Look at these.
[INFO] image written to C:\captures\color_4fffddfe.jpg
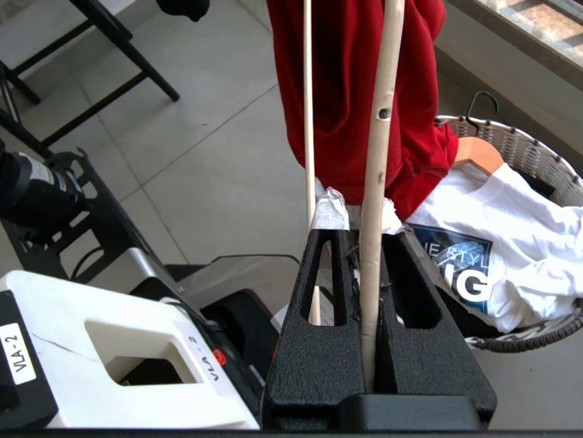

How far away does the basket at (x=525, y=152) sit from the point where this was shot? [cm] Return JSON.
{"value_cm": 58.9}
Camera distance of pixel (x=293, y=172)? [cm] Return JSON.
{"value_cm": 105.5}
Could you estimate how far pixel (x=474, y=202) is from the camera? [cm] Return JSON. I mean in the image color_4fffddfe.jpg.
{"value_cm": 56.9}
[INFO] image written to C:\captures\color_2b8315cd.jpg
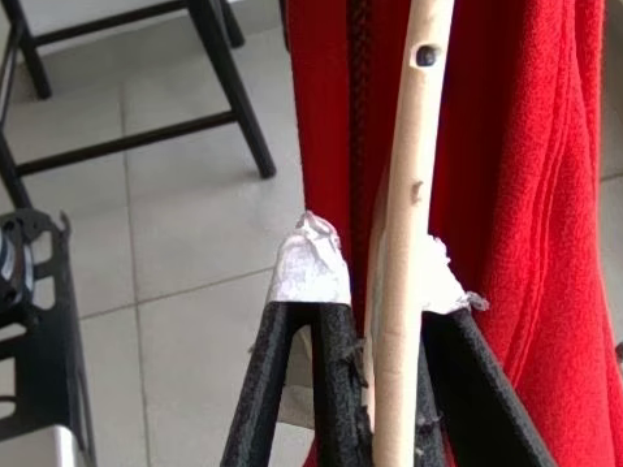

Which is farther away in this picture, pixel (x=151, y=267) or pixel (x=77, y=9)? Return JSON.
{"value": "pixel (x=77, y=9)"}
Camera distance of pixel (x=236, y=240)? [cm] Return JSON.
{"value_cm": 131.2}
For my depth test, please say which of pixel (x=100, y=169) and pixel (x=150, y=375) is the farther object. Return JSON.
{"value": "pixel (x=100, y=169)"}
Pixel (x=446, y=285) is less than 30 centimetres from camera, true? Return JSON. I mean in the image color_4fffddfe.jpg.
{"value": false}
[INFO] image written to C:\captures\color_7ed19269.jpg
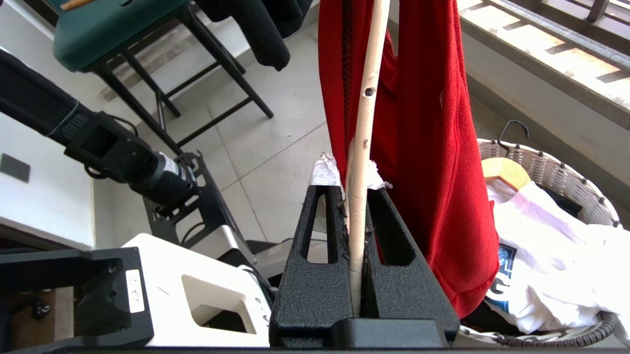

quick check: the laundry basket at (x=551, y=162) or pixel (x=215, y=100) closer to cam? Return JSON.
{"value": "laundry basket at (x=551, y=162)"}
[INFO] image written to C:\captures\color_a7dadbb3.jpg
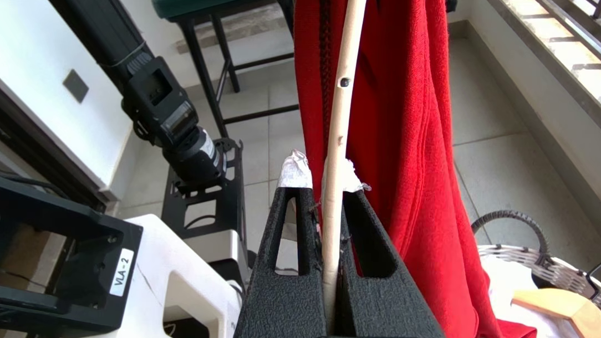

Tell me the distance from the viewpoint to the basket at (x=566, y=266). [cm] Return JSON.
{"value_cm": 55.6}
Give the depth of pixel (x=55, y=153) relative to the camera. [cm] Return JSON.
{"value_cm": 112.6}
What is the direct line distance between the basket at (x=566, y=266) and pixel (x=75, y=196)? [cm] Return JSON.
{"value_cm": 141.1}
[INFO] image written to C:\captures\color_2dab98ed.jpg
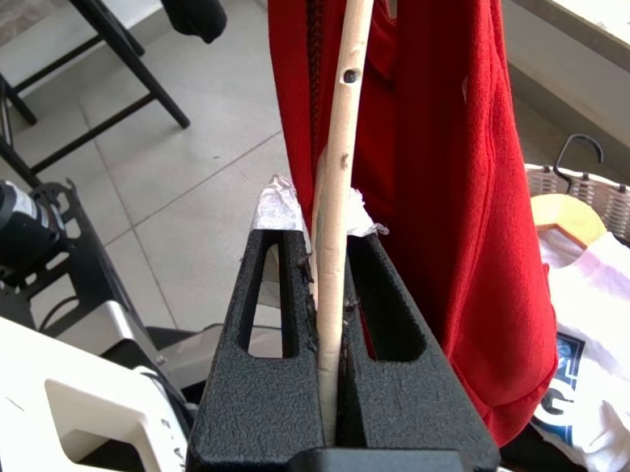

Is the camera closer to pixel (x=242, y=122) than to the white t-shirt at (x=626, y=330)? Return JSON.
{"value": false}
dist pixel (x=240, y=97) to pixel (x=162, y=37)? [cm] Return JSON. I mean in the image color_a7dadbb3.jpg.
{"value_cm": 44.8}
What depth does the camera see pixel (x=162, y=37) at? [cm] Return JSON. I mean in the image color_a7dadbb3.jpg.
{"value_cm": 161.7}
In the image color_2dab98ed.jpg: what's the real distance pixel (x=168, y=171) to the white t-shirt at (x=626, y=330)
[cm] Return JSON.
{"value_cm": 102.6}
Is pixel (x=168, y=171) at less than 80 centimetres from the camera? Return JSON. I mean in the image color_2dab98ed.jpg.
{"value": false}
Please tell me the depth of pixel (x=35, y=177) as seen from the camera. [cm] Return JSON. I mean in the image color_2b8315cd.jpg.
{"value_cm": 150.7}
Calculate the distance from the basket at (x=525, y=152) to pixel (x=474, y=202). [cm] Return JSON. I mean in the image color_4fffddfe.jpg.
{"value_cm": 12.3}
